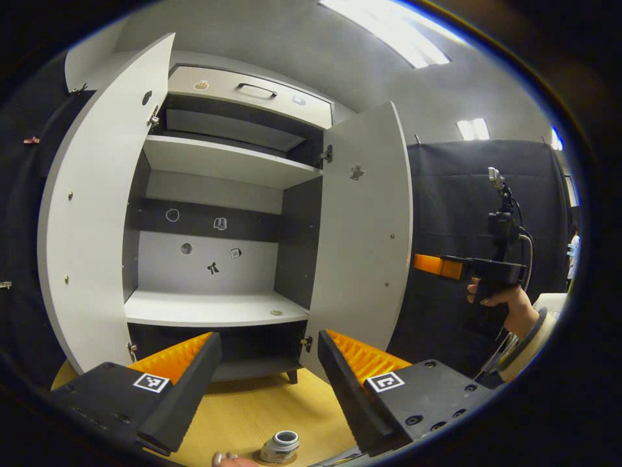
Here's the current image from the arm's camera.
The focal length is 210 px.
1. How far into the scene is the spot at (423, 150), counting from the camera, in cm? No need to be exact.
108 centimetres
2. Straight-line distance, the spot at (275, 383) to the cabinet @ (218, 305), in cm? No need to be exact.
40 centimetres
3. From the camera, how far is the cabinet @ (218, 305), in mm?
496 millimetres
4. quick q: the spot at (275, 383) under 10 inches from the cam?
No
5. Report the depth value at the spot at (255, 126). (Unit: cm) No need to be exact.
57 centimetres
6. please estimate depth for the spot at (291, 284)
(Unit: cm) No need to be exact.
65 centimetres
